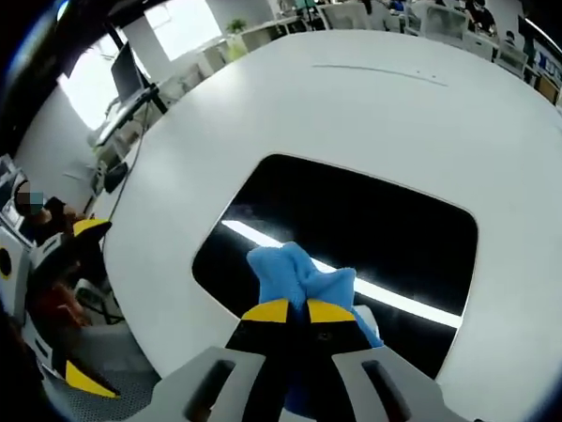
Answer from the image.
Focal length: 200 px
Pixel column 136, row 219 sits 10.4 inches from the camera.
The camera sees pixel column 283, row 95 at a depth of 12.1 inches.
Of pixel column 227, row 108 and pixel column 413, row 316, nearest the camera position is pixel column 413, row 316.
